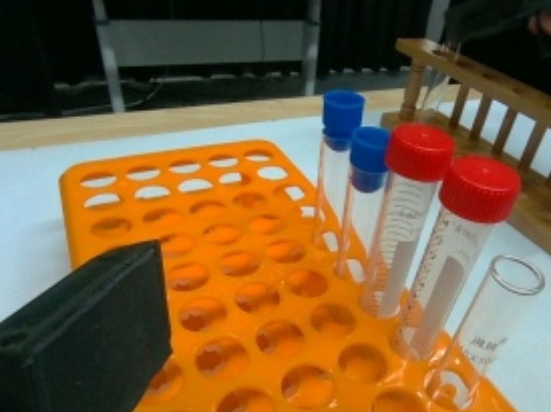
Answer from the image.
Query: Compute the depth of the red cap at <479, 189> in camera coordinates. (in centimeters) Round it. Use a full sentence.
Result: In this image, the depth of the red cap at <479, 189> is roughly 12 cm.
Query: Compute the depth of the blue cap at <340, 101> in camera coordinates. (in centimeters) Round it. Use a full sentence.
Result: In this image, the depth of the blue cap at <340, 101> is roughly 17 cm.
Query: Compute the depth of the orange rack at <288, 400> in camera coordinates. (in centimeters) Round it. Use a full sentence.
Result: In this image, the depth of the orange rack at <288, 400> is roughly 15 cm.
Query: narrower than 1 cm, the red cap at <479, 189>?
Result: no
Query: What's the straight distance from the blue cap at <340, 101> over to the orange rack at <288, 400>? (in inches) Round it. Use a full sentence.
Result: The real-world distance between the blue cap at <340, 101> and the orange rack at <288, 400> is approximately 4 in.
